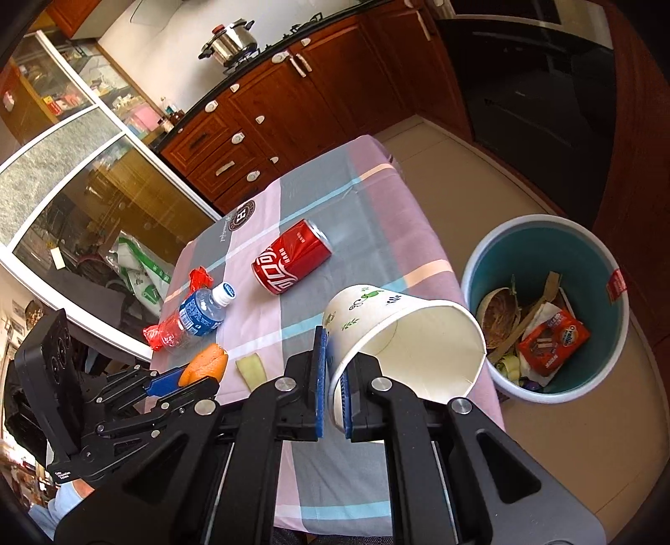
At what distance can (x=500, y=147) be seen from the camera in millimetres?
682

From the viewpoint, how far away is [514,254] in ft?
1.001

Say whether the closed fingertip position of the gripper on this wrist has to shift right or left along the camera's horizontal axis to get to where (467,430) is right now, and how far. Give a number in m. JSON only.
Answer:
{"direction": "right", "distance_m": 0.037}

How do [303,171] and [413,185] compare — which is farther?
[413,185]

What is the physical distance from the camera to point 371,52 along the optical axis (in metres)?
0.896

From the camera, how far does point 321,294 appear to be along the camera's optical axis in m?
0.305

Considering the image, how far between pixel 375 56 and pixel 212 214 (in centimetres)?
121.1

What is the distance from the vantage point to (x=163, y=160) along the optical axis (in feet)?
3.463

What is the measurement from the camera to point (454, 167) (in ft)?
3.127

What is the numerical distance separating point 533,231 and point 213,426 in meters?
0.379

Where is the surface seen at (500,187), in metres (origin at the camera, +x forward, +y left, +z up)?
(0.786, -0.640, 0.312)

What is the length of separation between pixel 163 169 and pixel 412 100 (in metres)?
1.342

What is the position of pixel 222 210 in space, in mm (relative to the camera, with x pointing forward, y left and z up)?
(1372, 632, 344)

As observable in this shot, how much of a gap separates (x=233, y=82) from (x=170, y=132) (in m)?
0.400

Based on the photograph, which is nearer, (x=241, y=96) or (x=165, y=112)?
(x=241, y=96)

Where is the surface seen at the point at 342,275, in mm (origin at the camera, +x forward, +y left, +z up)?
(304, -13, -6)

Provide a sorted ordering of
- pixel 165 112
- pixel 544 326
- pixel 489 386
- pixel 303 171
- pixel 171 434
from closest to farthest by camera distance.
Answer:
pixel 171 434 < pixel 489 386 < pixel 544 326 < pixel 303 171 < pixel 165 112

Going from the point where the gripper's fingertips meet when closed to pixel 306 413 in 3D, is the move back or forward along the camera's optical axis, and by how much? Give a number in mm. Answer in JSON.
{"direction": "back", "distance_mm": 60}

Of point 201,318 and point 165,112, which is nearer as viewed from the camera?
point 201,318

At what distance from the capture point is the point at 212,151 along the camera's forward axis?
3.653 feet

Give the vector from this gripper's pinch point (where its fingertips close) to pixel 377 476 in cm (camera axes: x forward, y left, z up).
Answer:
(3.5, -3.8, -13.8)

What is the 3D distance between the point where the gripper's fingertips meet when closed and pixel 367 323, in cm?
3.8

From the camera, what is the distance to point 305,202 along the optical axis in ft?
1.421

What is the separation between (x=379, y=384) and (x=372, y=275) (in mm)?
209

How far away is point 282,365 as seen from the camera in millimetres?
276

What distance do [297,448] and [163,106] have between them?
75.09 inches

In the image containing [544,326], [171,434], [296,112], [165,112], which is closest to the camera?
[171,434]
